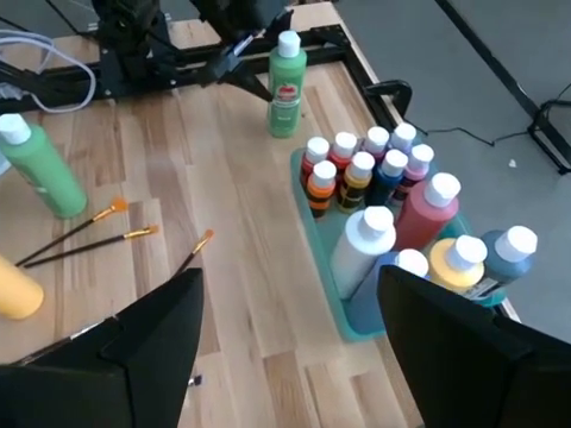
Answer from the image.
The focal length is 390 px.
In the wrist cam view, is the green paint bottle at (289, 55) up or down from where the gripper points, and by how much? Answer in m.
Up by 0.073 metres.
What planar nudge makes the fingers point straight at the blue bottle at (363, 307)? Answer in m.
Right by 0.092 metres, down by 0.172 metres.
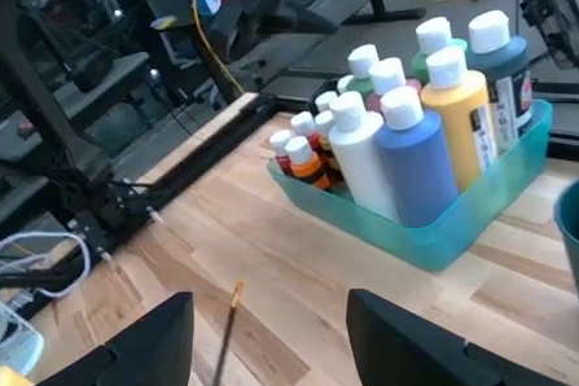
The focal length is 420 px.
In the wrist cam view, is the white cap at (490, 34) up or down from where the gripper points, and by how much? Answer in m.
Up by 0.088 metres.
What planar nudge makes the fingers point straight at the green bottle at (434, 38)? Answer in m.
Right by 0.165 metres, up by 0.088 metres.
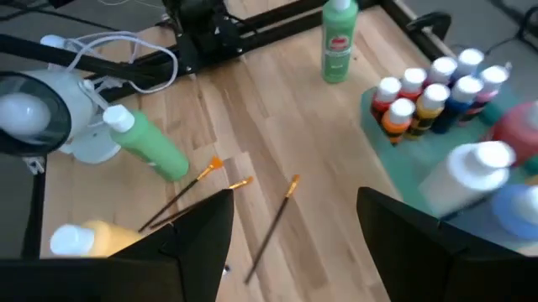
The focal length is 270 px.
In the wrist cam view, is the blue bottle at (467, 87) up or down from where the gripper points, and by how much? Answer in m.
Up by 0.011 metres.
What planar nudge makes the fingers point straight at the white cap at (71, 239)? Answer in m.
Left by 0.202 metres, down by 0.112 metres.
